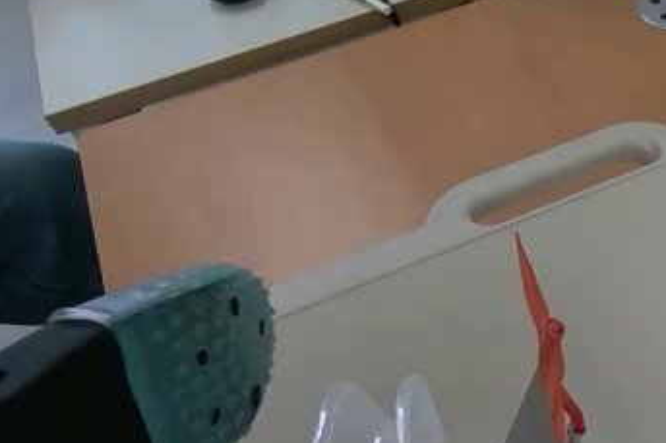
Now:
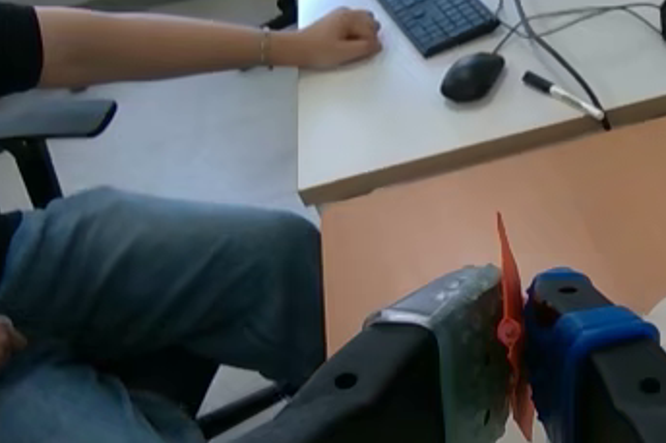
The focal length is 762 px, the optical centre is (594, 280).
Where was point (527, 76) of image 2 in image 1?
out of view
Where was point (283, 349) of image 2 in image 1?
[65, 294]
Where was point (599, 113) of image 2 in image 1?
[386, 7]
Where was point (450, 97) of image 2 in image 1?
out of view
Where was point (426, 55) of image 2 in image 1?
out of view
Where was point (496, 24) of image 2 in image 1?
out of view
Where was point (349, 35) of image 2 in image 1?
out of view
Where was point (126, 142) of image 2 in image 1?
out of view
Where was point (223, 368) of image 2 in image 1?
out of view
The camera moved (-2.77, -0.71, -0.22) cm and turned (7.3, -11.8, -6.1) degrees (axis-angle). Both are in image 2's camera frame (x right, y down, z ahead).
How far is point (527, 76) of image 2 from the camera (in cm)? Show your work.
In image 1: out of view, so can't triangulate
Estimated depth ≈ 91.7 cm
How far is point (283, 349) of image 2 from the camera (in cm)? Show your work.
In image 1: (65, 294)
Lens distortion: too large to triangulate
Estimated depth ≈ 113.8 cm
